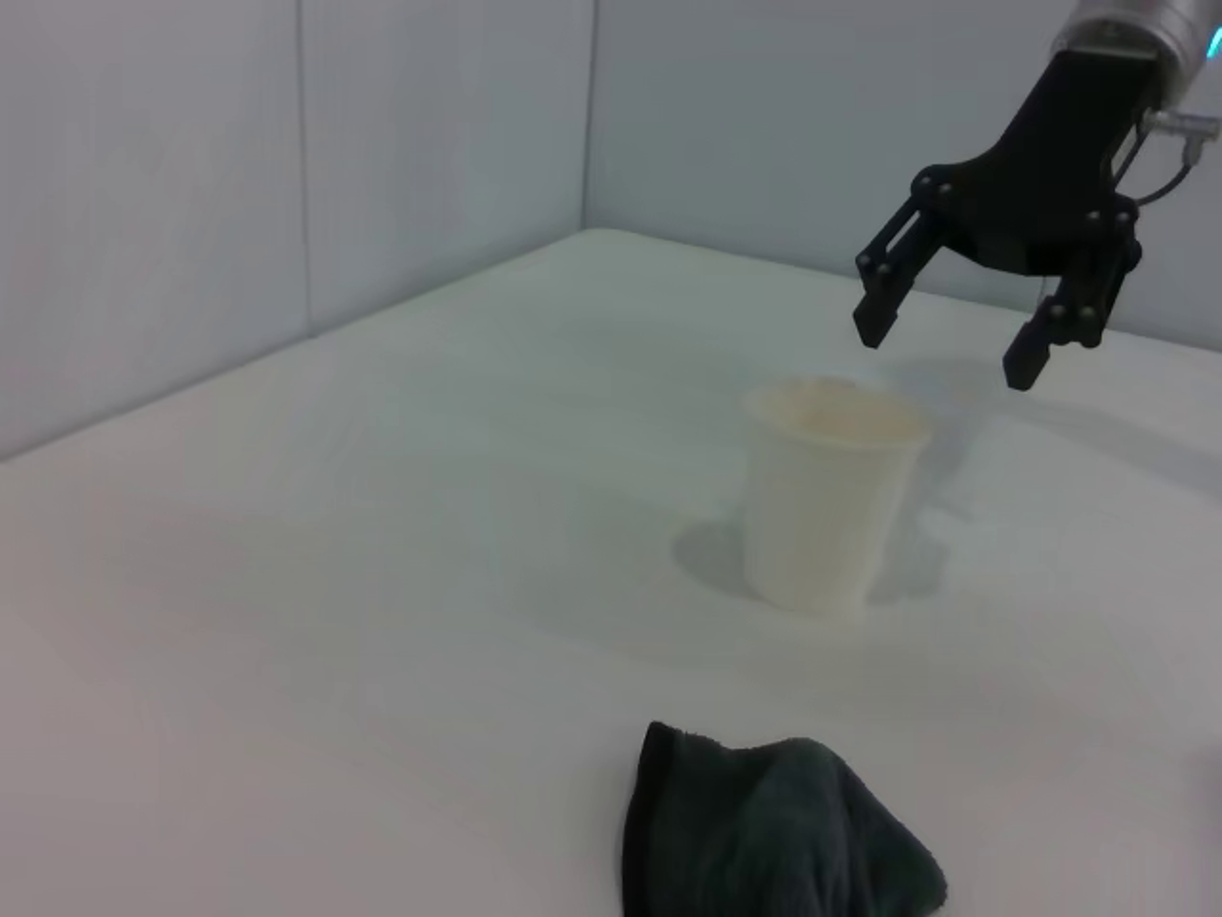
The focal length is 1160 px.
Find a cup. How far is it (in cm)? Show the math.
Position in the image: (825, 497)
Edge pixels: (790, 611), (847, 381)
Apparent size = sqrt((847 - 790)^2 + (611 - 381)^2) = 237 px
Real size: about 9.9 cm
Distance from the camera = focal length * real size / apparent size = 1160 * 9.9 / 237 = 48.5 cm
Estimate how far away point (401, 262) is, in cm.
78.2
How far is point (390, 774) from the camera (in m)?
0.36
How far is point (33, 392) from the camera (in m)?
0.54
